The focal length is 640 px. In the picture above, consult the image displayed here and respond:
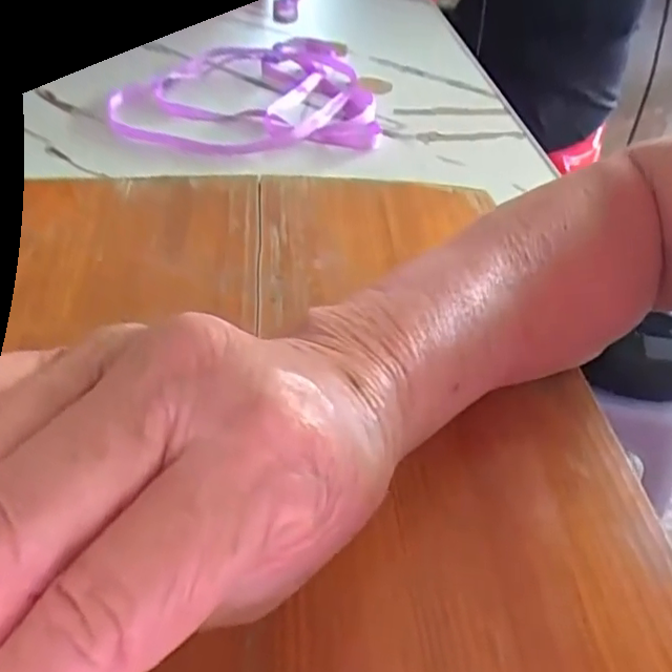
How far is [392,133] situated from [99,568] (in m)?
0.475

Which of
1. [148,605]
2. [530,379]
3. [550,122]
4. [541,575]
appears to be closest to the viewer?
[148,605]

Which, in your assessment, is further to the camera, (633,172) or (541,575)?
(633,172)

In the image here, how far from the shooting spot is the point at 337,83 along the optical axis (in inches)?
23.11

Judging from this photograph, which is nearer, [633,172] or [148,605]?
[148,605]

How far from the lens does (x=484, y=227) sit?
261 mm

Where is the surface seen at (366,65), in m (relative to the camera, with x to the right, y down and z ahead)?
(0.031, -0.268, 0.636)

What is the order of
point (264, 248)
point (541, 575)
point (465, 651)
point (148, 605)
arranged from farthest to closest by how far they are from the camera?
point (264, 248), point (541, 575), point (465, 651), point (148, 605)

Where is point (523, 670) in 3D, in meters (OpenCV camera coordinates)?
(0.055, 0.098, 0.188)

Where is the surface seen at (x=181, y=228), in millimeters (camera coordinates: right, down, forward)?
(-81, -57, 337)

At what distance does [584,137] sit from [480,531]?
96.3 cm

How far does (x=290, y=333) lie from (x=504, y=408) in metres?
0.096

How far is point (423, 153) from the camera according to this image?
0.505 metres

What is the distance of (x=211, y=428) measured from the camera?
11.3cm

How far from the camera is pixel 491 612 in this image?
19.8cm

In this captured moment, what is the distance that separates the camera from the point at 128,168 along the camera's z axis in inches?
19.12

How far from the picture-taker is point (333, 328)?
19.2cm

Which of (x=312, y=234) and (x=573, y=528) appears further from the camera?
(x=312, y=234)

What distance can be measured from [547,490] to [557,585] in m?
0.035

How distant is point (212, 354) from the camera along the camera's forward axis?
120 mm

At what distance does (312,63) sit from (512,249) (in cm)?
43.8

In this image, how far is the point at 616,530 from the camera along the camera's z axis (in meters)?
0.226

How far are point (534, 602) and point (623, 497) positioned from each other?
62 mm
